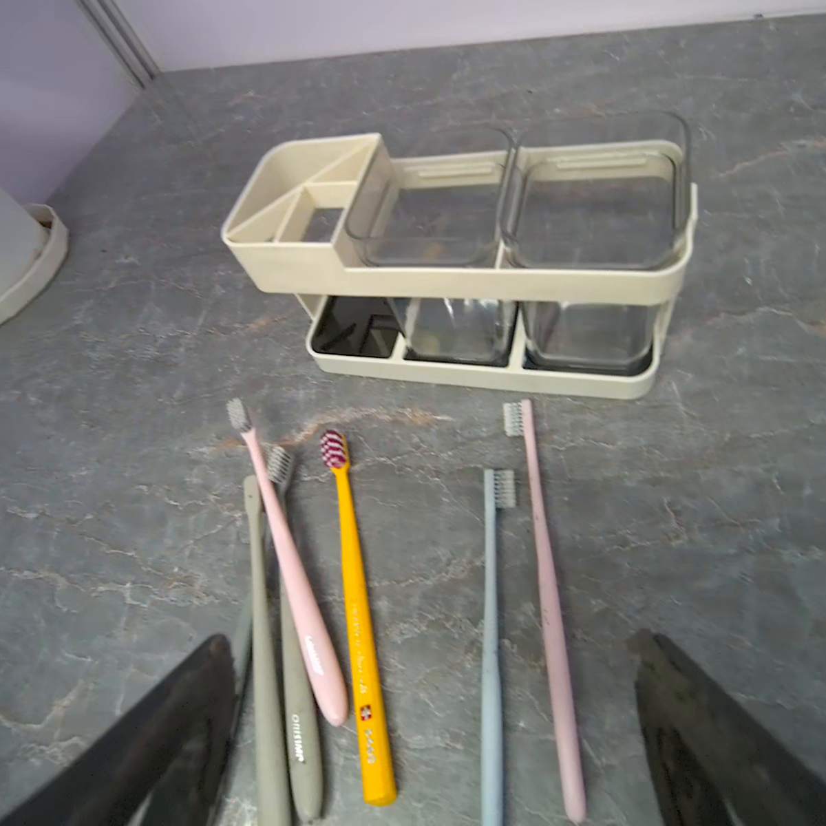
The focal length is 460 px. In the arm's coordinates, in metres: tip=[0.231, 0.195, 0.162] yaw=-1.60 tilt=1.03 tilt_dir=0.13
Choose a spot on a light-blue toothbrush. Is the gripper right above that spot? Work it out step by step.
Light-blue toothbrush: at (500, 480)
Where the gripper would land: (516, 689)
Offset right in the picture ≈ 0.000 m
Offset up in the picture ≈ 0.095 m
Picture right, in the arm's axes = (cos(yaw), sin(yaw)) = (cos(-1.60), sin(-1.60)) = (-0.029, -1.000)
Picture up, in the arm's axes = (-sin(yaw), cos(yaw)) = (1.000, -0.029)
Move = offset right * picture right + offset up * picture up = 0.000 * (-0.029, -1.000) + 0.095 * (1.000, -0.029) = (0.095, -0.003) m
Target = tip + move = (0.231, 0.195) + (0.095, -0.003) = (0.326, 0.192) m
Length of the move = sqrt(0.095^2 + (-0.003)^2) = 0.095 m
Lined up (within 0.02 m)? 0.095 >= 0.02, so no
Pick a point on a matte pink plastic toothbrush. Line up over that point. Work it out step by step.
Matte pink plastic toothbrush: at (316, 643)
Where the gripper would land: (516, 689)
Offset right in the picture ≈ -0.101 m
Offset up in the picture ≈ 0.018 m
Picture right, in the arm's axes = (cos(yaw), sin(yaw)) = (cos(-1.60), sin(-1.60)) = (-0.029, -1.000)
Picture up, in the arm's axes = (-sin(yaw), cos(yaw)) = (1.000, -0.029)
Move = offset right * picture right + offset up * picture up = -0.101 * (-0.029, -1.000) + 0.018 * (1.000, -0.029) = (0.021, 0.100) m
Target = tip + move = (0.231, 0.195) + (0.021, 0.100) = (0.252, 0.295) m
Length of the move = sqrt(0.021^2 + 0.100^2) = 0.102 m
Lined up before the move (within 0.02 m)? 0.102 >= 0.02, so no
